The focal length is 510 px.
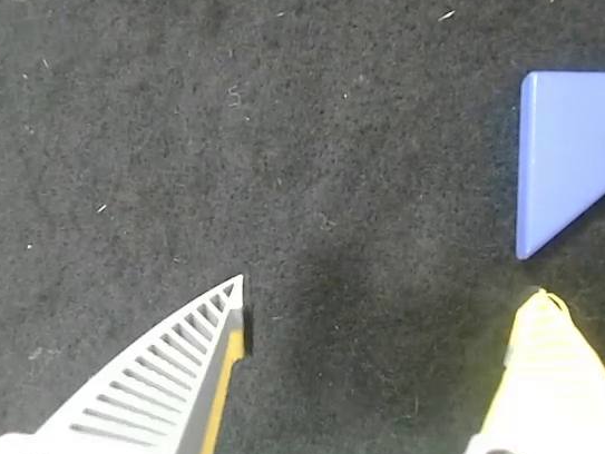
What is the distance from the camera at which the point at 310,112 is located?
142mm

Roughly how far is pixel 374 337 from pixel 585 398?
0.053 meters

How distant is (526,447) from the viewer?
0.249 ft

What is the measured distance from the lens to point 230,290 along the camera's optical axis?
0.118 meters

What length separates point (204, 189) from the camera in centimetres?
14.3

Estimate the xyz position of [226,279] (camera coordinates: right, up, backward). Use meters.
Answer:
(-0.021, -0.015, -0.141)

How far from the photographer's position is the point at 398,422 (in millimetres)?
133

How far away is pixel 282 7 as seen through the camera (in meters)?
0.149

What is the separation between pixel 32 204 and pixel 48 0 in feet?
0.215

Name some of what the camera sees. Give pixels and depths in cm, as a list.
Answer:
- violet-blue triangle (582, 142): 12.6 cm
- black table (153, 121): 14.7 cm

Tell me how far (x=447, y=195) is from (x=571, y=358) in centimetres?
5.0

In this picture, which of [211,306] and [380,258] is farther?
[380,258]

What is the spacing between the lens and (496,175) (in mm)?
136

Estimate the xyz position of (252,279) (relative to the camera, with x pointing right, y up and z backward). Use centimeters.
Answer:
(-1.4, -1.5, -14.0)

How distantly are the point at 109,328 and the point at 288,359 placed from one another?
0.052 metres

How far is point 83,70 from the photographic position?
15.2 centimetres

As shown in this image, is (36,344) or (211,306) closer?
(211,306)
